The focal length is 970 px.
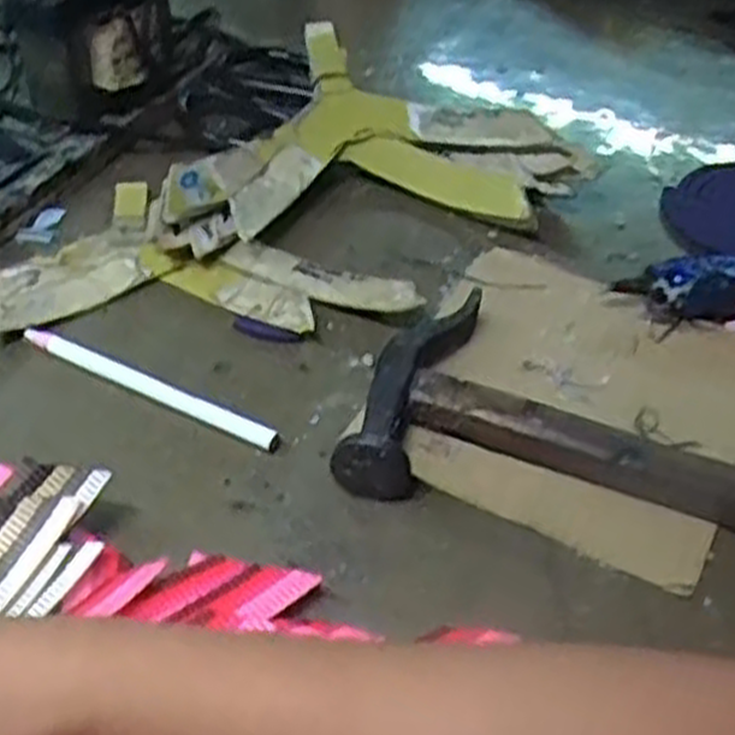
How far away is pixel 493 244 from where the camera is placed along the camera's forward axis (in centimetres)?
52.0

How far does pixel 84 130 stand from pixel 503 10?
33.3 centimetres

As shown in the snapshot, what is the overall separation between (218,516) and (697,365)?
0.237 metres

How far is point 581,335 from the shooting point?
1.542 feet

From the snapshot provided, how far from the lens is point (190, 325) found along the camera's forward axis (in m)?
0.471

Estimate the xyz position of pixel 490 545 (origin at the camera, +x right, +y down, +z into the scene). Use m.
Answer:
(0.049, 0.071, 0.385)

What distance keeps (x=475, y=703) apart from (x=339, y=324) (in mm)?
246

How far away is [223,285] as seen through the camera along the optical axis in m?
0.490

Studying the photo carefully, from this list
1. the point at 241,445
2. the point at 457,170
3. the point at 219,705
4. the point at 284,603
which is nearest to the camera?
the point at 219,705

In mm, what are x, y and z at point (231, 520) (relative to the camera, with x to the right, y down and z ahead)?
(-56, 63, 392)

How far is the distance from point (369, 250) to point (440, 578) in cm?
20.4

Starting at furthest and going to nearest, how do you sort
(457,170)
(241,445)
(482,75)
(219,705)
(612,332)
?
(482,75) → (457,170) → (612,332) → (241,445) → (219,705)

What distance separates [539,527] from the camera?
0.389 m

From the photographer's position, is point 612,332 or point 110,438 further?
point 612,332

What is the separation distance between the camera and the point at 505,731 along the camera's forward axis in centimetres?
25.4

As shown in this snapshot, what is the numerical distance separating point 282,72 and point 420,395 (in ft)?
0.954

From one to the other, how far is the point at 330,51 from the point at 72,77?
5.77 inches

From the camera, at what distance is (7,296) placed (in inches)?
18.78

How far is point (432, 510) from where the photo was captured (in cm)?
39.7

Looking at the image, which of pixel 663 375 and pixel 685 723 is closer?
pixel 685 723

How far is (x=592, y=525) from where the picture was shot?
387mm

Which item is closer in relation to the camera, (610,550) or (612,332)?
(610,550)

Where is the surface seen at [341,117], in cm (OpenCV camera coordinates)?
(-1.5, -14.4, 56.0)
